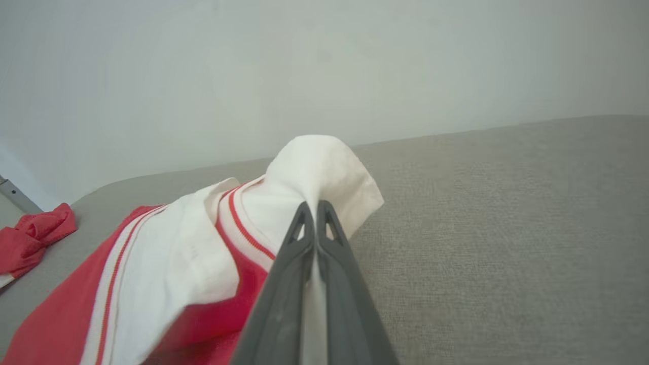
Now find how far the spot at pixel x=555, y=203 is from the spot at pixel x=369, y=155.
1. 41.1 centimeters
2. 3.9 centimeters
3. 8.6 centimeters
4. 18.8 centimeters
4
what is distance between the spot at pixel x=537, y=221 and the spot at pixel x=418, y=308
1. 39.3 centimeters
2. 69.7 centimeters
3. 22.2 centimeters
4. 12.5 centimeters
4
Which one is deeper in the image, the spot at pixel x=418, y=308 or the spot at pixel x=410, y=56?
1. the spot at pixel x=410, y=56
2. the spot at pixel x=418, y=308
1
